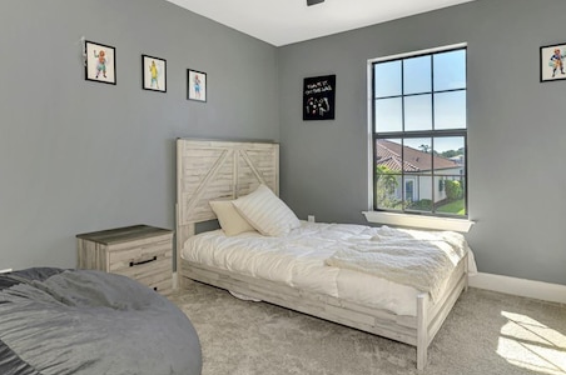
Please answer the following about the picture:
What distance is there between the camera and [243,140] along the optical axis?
413 cm

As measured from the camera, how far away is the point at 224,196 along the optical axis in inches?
149

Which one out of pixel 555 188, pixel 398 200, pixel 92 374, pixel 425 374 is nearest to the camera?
pixel 92 374

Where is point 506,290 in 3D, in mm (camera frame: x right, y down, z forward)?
(2008, 919, 3346)

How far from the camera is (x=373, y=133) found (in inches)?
160

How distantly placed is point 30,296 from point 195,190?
6.85 feet

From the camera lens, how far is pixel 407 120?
384cm

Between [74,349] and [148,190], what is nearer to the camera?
[74,349]

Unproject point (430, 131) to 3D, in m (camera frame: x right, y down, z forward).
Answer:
(1.52, -0.59, 3.71)

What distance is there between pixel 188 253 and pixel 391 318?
1844 millimetres

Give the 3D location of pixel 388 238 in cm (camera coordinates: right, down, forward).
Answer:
(88, 41, 302)

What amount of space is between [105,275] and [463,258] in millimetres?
2755

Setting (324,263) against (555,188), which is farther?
(555,188)

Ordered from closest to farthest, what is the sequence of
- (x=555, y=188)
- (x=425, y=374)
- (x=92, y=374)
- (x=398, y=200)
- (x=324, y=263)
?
(x=92, y=374)
(x=425, y=374)
(x=324, y=263)
(x=555, y=188)
(x=398, y=200)

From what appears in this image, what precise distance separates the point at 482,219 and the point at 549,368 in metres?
1.48

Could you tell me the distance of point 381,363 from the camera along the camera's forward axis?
2224mm

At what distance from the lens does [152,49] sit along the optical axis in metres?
3.08

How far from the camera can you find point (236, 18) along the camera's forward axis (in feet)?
11.9

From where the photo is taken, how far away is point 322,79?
4247 millimetres

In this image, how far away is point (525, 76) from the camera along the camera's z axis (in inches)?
124

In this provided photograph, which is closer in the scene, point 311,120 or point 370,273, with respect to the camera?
point 370,273

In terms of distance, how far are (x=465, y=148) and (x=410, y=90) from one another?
0.83m

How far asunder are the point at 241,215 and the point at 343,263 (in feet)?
4.39
